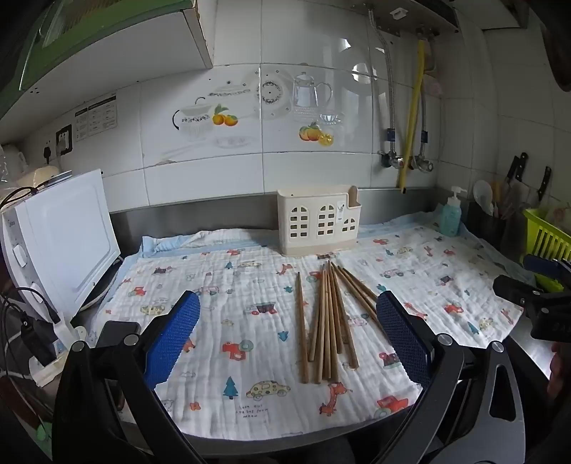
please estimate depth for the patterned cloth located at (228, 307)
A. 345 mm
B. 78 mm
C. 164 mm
A
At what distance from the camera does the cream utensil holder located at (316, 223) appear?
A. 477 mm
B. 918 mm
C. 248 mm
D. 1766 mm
A
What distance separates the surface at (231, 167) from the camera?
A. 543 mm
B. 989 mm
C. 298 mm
A
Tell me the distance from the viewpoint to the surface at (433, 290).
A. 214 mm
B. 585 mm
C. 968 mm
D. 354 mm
D
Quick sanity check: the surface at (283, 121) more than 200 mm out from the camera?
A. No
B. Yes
B
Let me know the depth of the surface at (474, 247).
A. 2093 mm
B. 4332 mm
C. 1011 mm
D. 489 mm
D
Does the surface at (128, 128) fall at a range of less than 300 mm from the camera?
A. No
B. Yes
A
